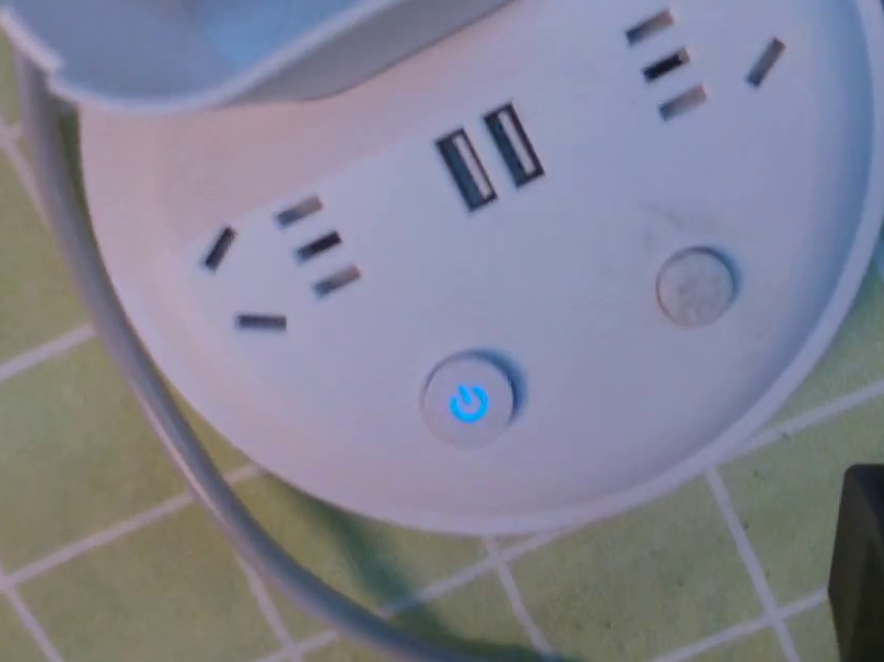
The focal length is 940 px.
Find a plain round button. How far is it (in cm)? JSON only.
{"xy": [695, 284], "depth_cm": 15.4}
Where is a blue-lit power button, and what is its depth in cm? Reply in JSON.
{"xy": [469, 401], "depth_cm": 15.8}
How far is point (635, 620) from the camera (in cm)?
20.3
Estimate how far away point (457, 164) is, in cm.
14.9
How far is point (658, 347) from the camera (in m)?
0.158
